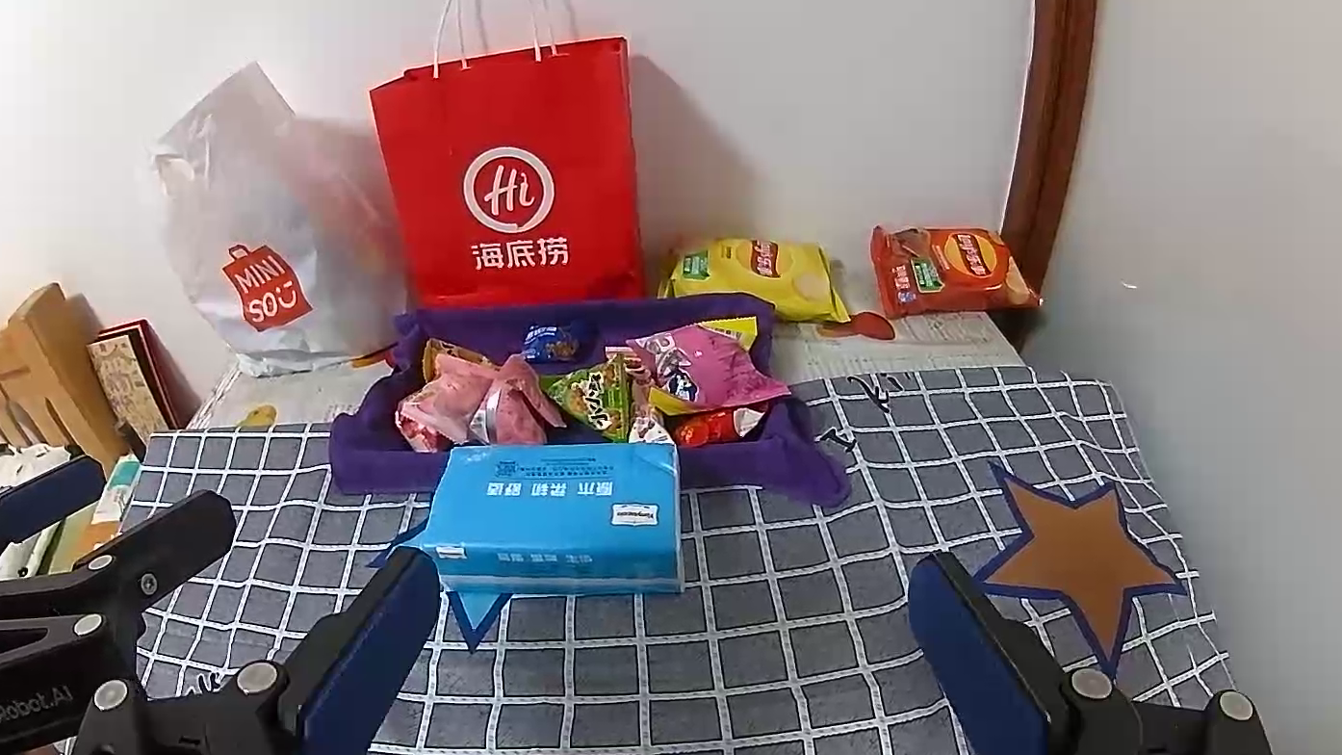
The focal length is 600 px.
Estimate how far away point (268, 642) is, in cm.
31.1
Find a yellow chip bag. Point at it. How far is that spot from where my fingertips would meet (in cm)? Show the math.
Where the fingertips would meet: pixel (680, 554), depth ~ 12.9 cm
Yellow chip bag: pixel (787, 274), depth ~ 59.2 cm
Ahead = object depth - fingertip depth = 59.2 - 12.9 = 46.3 cm
Right of the fingertips ~ 11.3 cm
Down from the fingertips ~ -15.4 cm
Straight-line distance = sqrt(ahead**2 + right**2 + down**2) = sqrt(46.3**2 + 11.3**2 + (-15.4)**2) = 50.1 cm
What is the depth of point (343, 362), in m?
0.569
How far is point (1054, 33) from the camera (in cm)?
45.7
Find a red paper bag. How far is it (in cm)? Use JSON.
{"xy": [509, 158], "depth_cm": 47.7}
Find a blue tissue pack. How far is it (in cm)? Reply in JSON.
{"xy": [563, 518], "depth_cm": 33.5}
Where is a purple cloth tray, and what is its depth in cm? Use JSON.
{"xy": [371, 457], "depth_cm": 40.5}
